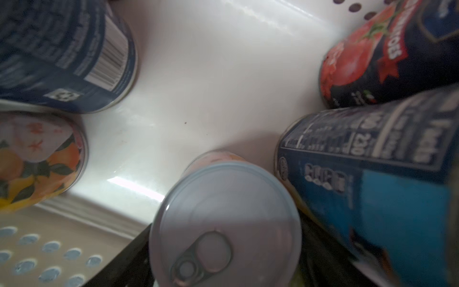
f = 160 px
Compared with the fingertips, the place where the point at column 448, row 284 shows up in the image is lower.
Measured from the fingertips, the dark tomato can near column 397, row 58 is 12.7 centimetres away.
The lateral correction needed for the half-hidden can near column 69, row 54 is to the left.
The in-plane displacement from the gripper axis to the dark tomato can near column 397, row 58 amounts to 8.8 centimetres right and 8.6 centimetres up.
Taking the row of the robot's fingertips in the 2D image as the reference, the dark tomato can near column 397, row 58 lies above it.
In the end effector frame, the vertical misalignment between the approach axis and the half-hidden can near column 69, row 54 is 8.8 centimetres up.
